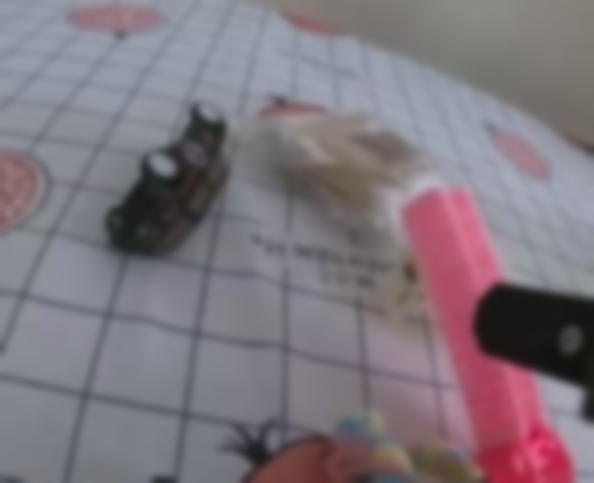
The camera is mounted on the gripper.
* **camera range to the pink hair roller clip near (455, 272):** 0.151 m
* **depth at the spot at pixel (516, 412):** 0.137 m
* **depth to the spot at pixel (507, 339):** 0.105 m
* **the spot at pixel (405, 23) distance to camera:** 0.516 m
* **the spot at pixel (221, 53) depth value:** 0.329 m
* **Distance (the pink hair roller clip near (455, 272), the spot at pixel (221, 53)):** 0.245 m
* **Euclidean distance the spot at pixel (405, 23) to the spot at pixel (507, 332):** 0.491 m
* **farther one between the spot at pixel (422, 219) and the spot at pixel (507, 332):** the spot at pixel (422, 219)
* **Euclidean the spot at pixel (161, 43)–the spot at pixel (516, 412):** 0.298 m
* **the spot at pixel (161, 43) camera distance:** 0.315 m
